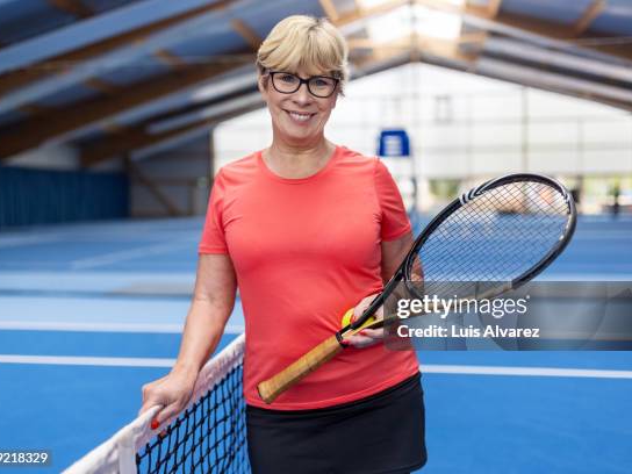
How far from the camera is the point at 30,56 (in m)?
12.1

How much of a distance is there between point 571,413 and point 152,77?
1619 centimetres

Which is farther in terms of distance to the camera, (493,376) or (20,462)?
(493,376)

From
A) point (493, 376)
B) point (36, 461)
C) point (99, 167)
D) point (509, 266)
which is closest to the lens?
point (509, 266)

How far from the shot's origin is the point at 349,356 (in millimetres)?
1273

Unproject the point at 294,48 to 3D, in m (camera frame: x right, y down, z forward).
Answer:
(-0.04, -0.33, 1.15)

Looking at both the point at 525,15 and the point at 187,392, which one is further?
the point at 525,15

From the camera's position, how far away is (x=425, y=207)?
24916mm

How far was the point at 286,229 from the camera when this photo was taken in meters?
1.22

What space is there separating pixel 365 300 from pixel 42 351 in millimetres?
3844

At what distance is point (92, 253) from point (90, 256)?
44cm

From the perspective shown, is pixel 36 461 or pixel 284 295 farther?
pixel 36 461

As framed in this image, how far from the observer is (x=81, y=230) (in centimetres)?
1830

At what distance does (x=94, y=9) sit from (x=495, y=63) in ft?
42.3

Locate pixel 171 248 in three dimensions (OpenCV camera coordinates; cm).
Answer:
(-271, 21, 1244)

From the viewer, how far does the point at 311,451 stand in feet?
4.21

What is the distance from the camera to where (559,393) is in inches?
139

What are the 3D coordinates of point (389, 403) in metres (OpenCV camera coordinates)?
(0.15, 0.33, 1.31)

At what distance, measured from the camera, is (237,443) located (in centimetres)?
272

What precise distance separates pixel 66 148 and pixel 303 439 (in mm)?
23742

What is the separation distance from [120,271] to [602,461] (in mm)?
7229

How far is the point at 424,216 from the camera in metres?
22.1

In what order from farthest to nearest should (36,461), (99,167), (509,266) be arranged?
1. (99,167)
2. (36,461)
3. (509,266)
